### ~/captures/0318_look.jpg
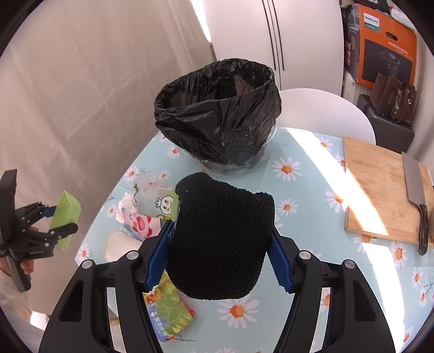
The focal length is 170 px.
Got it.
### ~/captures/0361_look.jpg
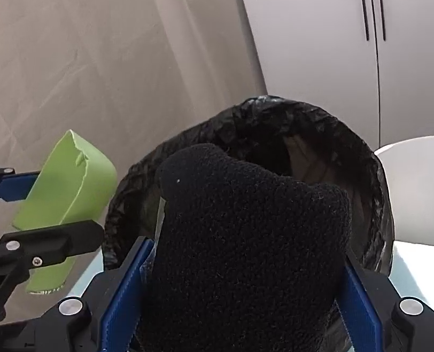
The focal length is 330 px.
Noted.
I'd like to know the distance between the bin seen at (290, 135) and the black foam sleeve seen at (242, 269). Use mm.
They're about 262 mm apart.
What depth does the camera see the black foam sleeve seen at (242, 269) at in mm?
Depth: 84 mm.
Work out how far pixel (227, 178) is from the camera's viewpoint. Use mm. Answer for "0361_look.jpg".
That's 87 mm.
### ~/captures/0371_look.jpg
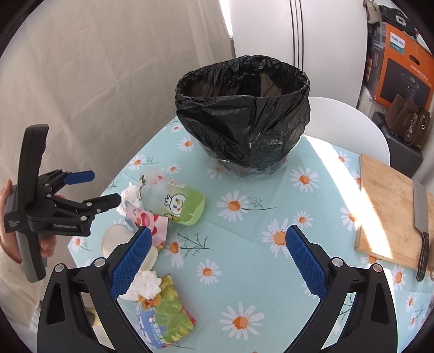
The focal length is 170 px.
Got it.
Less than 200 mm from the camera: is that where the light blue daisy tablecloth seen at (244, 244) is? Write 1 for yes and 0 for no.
0
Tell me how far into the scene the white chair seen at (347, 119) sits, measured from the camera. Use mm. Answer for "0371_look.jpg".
Maybe 356 mm.
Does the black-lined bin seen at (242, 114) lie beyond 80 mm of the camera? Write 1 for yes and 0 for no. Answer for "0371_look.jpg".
1
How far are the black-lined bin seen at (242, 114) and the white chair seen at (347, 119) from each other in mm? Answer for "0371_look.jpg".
It comes to 403 mm.
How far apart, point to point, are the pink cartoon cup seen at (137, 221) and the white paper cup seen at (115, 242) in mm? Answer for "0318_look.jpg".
Around 67 mm, point to point.
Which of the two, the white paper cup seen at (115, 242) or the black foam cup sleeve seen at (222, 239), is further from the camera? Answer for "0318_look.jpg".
The white paper cup is deeper.
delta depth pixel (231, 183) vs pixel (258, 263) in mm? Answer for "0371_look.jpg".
Pixel (231, 183) is 104 mm farther back.
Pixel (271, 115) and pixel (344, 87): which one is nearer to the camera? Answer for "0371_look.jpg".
Looks like pixel (271, 115).
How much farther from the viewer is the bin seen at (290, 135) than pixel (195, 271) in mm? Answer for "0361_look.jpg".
Just about 242 mm.
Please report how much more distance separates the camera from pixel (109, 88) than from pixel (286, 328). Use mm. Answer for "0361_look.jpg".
Roughly 656 mm.
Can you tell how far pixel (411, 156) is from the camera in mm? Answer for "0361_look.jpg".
Pixel (411, 156) sits about 400 mm away.
